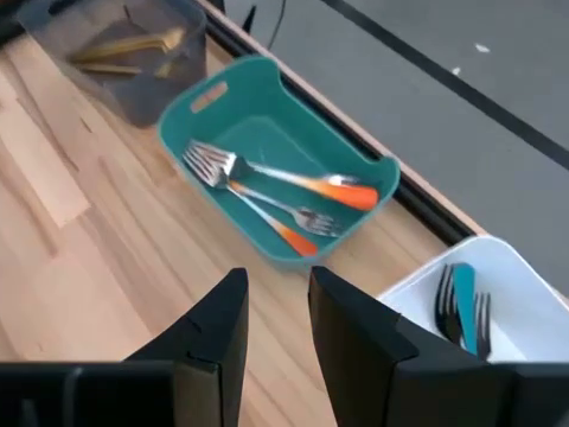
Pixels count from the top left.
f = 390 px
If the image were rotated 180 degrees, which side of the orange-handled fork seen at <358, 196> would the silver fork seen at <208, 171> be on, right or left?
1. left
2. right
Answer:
2
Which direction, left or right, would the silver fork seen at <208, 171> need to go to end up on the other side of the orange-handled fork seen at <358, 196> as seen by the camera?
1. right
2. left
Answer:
1
